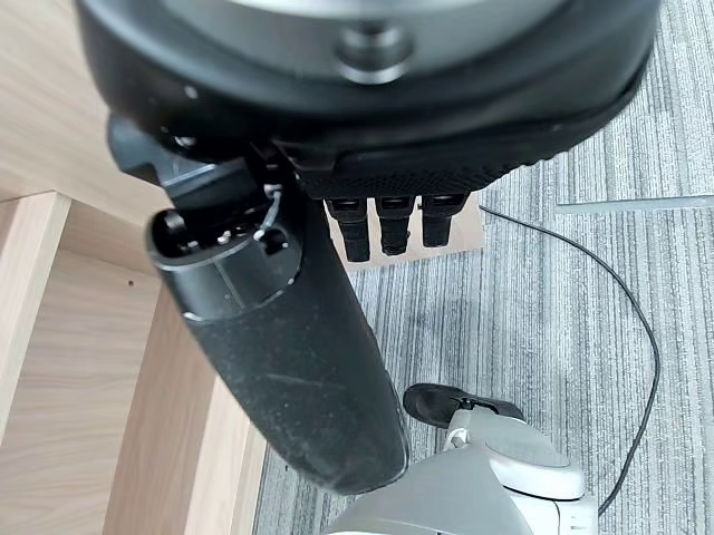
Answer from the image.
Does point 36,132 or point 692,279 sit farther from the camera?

point 692,279

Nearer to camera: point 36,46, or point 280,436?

point 280,436

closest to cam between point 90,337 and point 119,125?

point 119,125

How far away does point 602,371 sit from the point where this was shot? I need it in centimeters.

50.6

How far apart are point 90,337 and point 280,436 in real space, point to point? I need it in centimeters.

76.5

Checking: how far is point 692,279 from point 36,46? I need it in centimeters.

74.5

